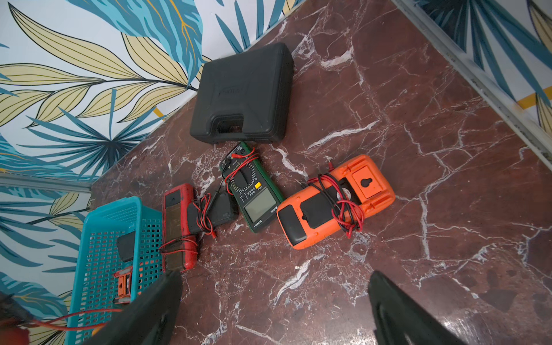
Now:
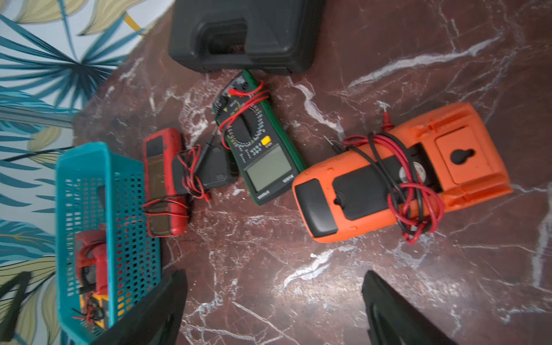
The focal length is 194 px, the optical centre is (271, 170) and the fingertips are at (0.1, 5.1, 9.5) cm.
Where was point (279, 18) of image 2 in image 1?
[262, 114]
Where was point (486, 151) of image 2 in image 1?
[377, 178]
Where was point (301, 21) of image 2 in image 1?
[275, 115]
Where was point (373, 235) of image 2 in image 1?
[334, 243]
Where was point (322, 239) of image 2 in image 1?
[298, 246]
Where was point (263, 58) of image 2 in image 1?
[254, 135]
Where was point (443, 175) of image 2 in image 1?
[359, 194]
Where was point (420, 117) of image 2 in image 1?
[344, 162]
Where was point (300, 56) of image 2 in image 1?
[276, 132]
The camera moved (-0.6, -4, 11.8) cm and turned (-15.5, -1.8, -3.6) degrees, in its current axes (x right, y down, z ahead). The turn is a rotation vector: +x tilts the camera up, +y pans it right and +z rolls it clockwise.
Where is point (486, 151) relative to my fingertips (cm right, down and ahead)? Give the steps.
In image 1: (377, 178)
Lens distortion: small
Corrected for the turn = (377, 178) rotated by (15.5, 1.8, 3.6) degrees = (388, 132)
Parallax in x = 388 - 486 = -98 px
Pixels from centre = 388 - 271 = 117 px
Depth = (focal length × move right - pixels from centre × move ahead) / parallax = (194 × (-0.6) - 117 × 11.8) / (-98) = (-116.4 - 1380.6) / (-98) = -1497 / (-98) = 15.3 cm
Right of the camera ≈ 17.0 cm
Down from the camera ≈ -1.3 cm
Offset = (right, down, depth) - fingertips = (17.0, -1.3, 15.3) - (0.1, 5.1, 9.5) = (16.9, -6.4, 5.8) cm
If I closed now, would that point be between the fingertips? no
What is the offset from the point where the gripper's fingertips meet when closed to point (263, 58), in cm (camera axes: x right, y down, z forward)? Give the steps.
In image 1: (254, 135)
Lens distortion: small, but non-square pixels can throw off triangulation
Depth by eye ≈ 23.7 cm
Right of the camera ≈ -0.9 cm
Down from the camera ≈ -12.7 cm
Offset = (right, down, depth) - fingertips = (-0.9, -12.7, 23.7) - (0.1, 5.1, 9.5) = (-1.0, -17.8, 14.2) cm
If I closed now, would that point be between the fingertips? no
